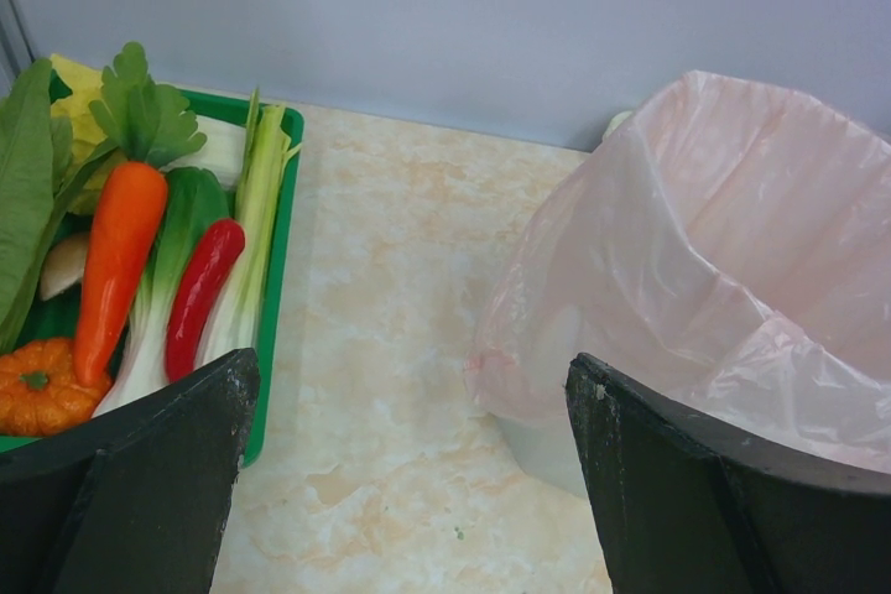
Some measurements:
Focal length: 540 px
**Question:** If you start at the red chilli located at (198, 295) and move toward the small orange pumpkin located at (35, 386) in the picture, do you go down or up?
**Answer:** down

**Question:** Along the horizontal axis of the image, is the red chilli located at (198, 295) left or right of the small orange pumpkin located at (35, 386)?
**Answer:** right

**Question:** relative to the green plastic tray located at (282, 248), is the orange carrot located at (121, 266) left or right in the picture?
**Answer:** left

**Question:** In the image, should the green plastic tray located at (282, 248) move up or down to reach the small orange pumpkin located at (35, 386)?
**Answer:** down

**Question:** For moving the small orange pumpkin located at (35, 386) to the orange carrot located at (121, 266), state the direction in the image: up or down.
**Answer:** up

